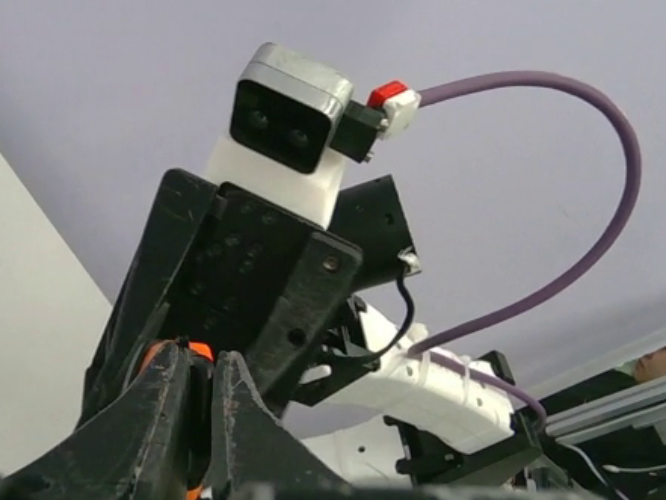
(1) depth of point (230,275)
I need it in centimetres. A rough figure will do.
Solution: 27 cm.
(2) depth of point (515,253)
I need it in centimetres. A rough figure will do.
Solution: 88 cm.
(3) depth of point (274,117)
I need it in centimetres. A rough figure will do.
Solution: 26 cm.
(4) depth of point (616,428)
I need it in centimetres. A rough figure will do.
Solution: 84 cm.
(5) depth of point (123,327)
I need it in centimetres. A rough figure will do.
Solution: 24 cm.
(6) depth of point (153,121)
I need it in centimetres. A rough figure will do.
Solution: 83 cm.
